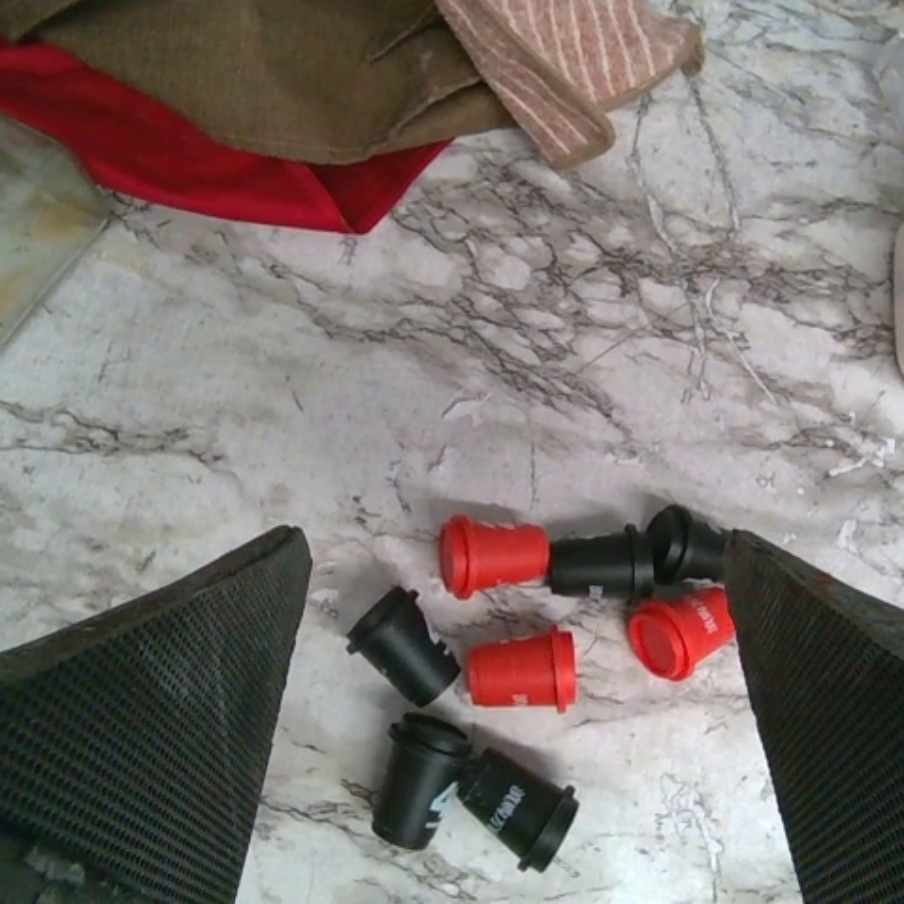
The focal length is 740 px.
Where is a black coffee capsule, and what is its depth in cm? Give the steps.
Position in the image: (515, 801)
Edges: (462, 786), (563, 836)
Size in pixels = √((563 − 462)² + (836 − 786)²) = 113 px
Real size ≈ 4.2 cm
Depth = focal length × real size / size in pixels = 740 × 4.2 / 113 = 27.5 cm
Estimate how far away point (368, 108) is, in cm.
38.7
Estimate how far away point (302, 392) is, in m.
0.348
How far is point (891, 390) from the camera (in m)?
0.407
